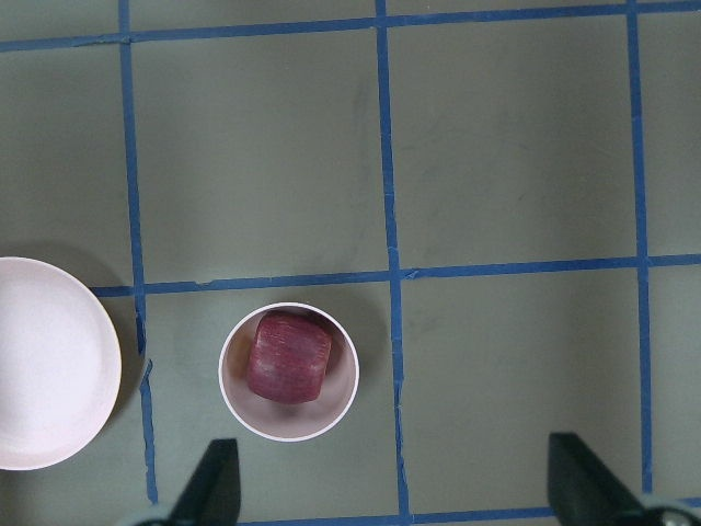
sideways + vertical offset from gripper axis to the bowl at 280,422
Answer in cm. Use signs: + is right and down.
-7.9, 11.4

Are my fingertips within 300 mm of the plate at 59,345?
no

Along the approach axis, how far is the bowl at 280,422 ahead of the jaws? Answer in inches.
11.2

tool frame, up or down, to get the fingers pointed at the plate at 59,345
down

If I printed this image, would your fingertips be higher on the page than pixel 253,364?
no

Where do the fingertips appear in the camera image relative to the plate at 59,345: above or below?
below

